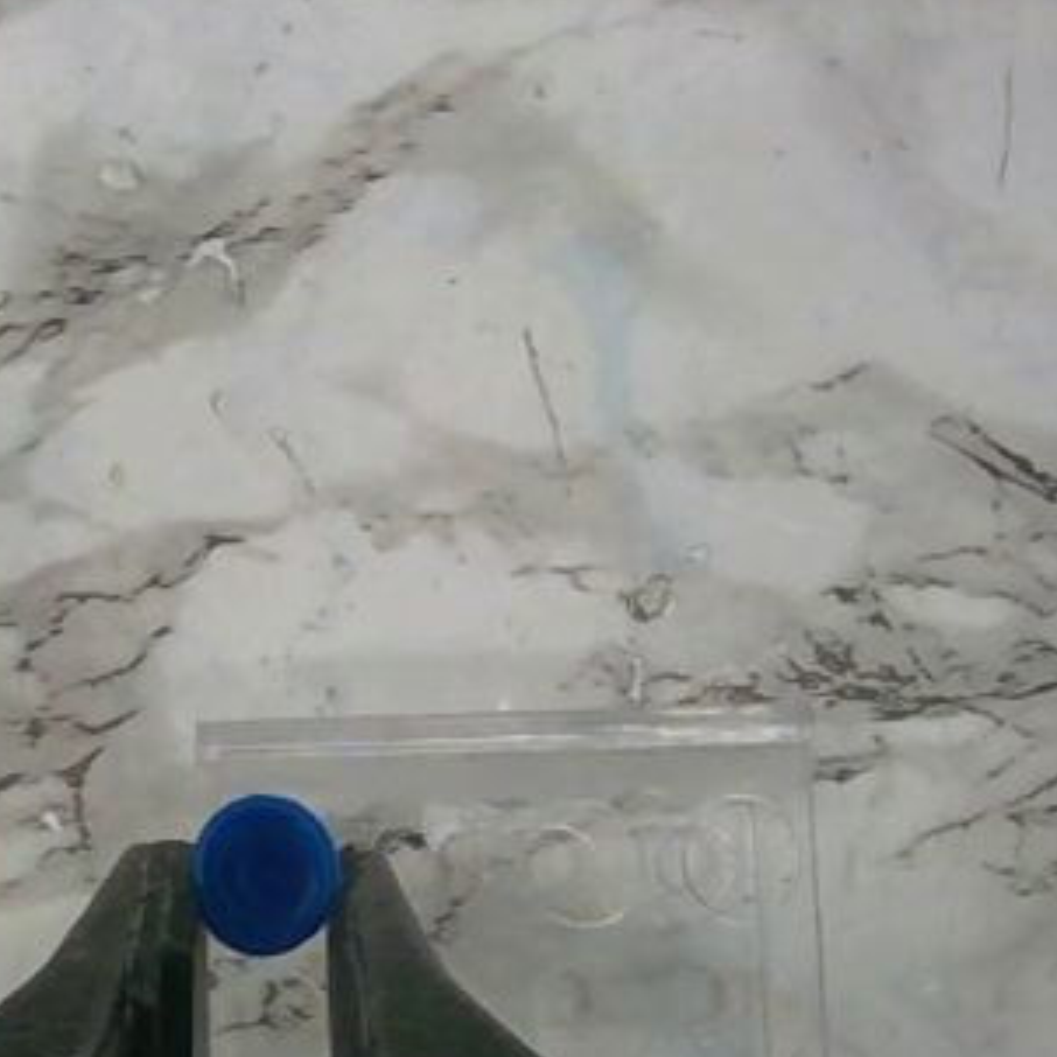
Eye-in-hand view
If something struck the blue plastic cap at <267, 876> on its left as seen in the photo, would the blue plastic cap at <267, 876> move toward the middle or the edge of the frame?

the middle

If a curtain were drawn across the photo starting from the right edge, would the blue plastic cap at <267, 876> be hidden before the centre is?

no

